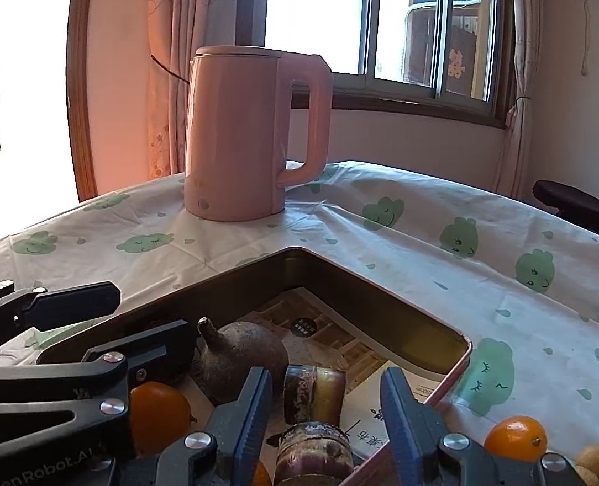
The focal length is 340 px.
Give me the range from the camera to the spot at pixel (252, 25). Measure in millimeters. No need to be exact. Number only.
970
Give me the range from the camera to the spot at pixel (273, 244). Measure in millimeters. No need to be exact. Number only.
351
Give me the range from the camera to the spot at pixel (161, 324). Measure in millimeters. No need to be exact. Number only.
193
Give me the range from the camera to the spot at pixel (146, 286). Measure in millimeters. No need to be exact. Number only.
281
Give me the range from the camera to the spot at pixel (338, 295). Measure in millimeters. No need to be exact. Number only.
237
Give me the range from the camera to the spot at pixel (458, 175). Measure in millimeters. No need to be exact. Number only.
1815
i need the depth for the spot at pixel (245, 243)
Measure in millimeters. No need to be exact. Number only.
358
